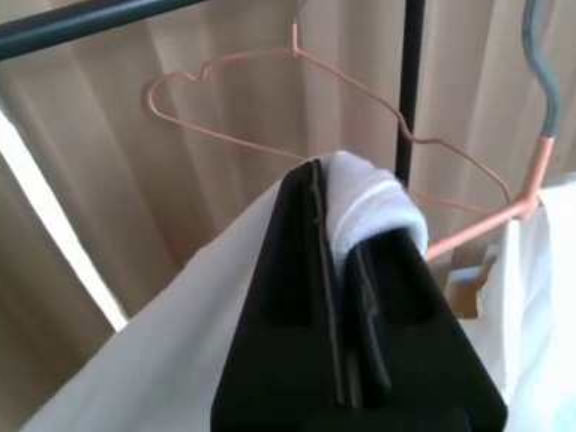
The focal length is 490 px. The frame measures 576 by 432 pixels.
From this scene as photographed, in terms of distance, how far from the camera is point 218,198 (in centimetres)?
78.6

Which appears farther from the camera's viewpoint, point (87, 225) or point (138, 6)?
point (87, 225)

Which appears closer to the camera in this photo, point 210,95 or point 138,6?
point 138,6

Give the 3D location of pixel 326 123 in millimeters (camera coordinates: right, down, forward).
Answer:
(61, -149, 785)

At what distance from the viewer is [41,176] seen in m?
0.62

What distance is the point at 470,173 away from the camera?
1049mm

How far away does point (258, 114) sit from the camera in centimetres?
72.1

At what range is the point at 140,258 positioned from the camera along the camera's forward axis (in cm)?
79.4

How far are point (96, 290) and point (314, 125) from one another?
0.44 metres

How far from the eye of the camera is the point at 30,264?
0.70 metres

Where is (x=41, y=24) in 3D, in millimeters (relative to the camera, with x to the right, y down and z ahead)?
(-166, -129, 323)

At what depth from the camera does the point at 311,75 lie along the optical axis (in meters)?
0.72

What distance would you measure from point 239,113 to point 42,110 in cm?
25.6

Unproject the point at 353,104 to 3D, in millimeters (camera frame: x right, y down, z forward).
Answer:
(104, -180, 777)

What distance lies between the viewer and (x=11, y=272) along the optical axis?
0.69 m

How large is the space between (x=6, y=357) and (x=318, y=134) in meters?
0.61

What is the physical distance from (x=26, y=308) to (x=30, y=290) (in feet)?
0.13

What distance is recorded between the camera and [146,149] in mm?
672

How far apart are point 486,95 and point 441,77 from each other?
0.422 feet

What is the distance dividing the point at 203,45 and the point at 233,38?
0.131 ft

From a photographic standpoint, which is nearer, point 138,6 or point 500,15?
point 138,6
